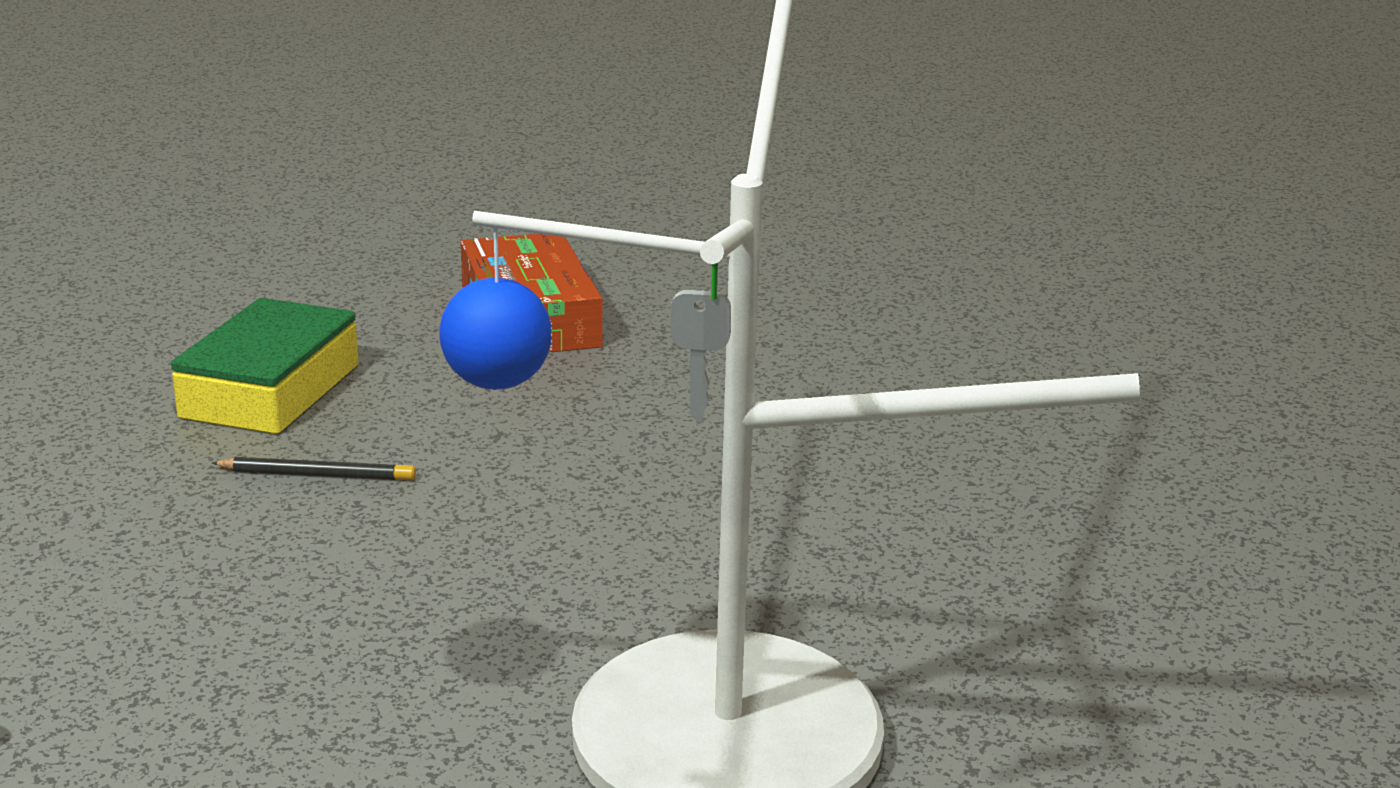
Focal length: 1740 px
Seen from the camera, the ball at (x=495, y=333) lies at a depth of 65 centimetres.
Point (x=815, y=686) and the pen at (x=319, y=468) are 32 centimetres apart.
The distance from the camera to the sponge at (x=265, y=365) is 97 centimetres.
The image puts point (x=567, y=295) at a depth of 108 centimetres.
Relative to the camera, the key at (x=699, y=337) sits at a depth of 56 centimetres.
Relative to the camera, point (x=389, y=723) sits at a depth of 74 centimetres.
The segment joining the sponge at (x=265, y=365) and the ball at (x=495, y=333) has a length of 37 centimetres.
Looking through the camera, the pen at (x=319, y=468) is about 93 centimetres away.
